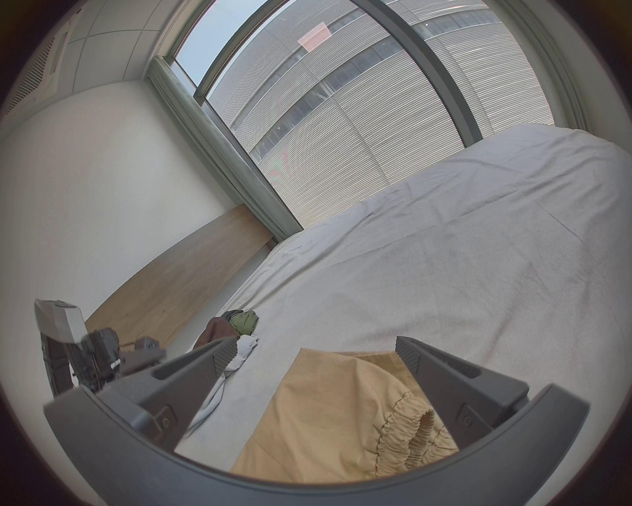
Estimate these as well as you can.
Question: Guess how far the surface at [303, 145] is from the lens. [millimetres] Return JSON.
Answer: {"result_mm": 1099}

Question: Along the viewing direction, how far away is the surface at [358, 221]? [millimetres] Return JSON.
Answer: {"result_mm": 704}

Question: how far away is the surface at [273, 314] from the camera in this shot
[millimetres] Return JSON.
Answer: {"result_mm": 509}

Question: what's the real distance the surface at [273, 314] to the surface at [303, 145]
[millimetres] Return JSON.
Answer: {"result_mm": 1129}

